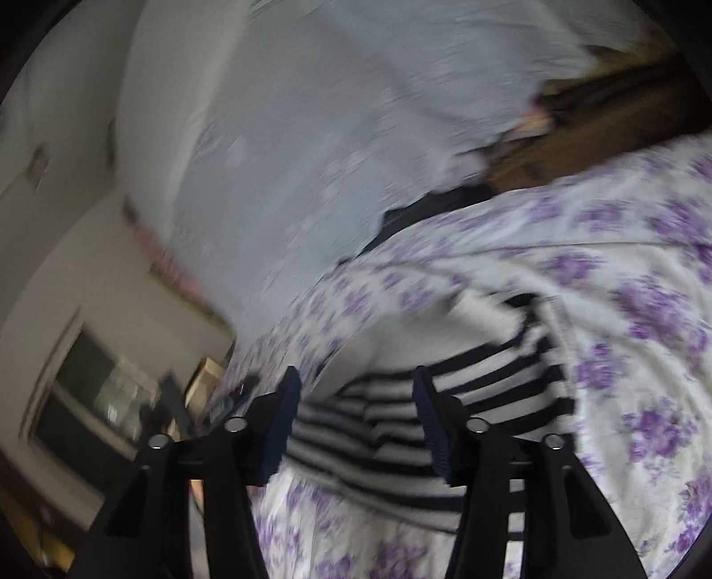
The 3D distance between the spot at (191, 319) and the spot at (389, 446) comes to 184cm.
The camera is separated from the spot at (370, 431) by 29cm.
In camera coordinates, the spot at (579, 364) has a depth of 16cm.
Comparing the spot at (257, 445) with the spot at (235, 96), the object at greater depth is the spot at (235, 96).
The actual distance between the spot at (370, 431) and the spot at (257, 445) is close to 25cm.
